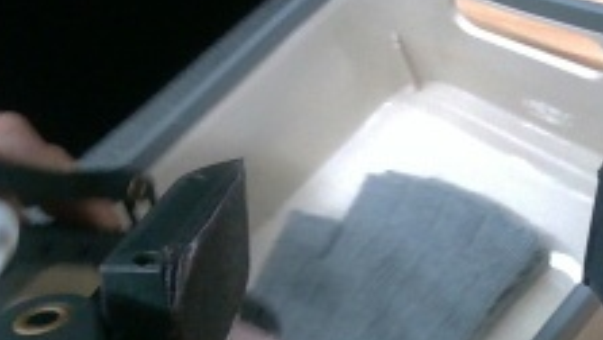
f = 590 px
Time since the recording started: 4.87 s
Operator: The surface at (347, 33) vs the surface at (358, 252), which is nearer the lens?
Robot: the surface at (358, 252)
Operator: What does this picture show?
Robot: It shows a close view from a gripper over a pale bin with grey cloth-like material lying inside.
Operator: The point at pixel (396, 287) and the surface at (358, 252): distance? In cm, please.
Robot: about 2.6 centimetres
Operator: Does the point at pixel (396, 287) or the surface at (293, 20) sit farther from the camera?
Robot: the surface at (293, 20)
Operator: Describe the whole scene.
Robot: A light-coloured bin with a grey rim fills much of the view, and grey fabric-like material lies on its bottom. Dark gripper parts are in the foreground, with part of a hand at the left edge. The area beyond the bin at the upper left is very dark.
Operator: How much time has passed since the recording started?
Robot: 4.87 s
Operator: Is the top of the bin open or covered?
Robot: Open
